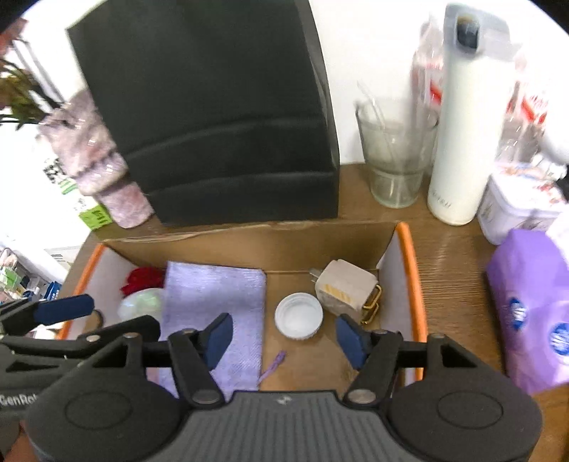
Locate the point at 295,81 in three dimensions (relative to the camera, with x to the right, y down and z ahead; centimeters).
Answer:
(0.8, -13.8, 17.6)

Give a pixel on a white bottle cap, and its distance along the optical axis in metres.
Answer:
[299, 315], 0.216 metres

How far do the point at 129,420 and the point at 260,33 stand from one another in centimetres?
23.0

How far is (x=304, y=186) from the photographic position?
0.875 feet

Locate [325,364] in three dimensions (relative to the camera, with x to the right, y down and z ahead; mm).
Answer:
(32, 87, 200)

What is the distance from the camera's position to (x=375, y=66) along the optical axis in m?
0.236

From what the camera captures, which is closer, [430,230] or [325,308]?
[325,308]

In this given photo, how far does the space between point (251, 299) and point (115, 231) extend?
1.042 ft

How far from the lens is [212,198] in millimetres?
306

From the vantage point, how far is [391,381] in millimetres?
64

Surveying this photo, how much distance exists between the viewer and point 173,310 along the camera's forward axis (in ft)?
0.720

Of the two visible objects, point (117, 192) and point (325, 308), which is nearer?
point (325, 308)

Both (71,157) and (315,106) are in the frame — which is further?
(71,157)

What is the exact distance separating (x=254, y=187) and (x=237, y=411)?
0.841 feet

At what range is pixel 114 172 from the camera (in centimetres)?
29.1

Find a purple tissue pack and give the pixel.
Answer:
(533, 306)

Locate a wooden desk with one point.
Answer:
(452, 270)

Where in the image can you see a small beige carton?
(347, 288)

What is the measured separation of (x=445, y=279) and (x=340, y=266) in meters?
0.108

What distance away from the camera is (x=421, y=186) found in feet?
0.937

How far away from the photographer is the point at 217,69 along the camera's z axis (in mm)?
178
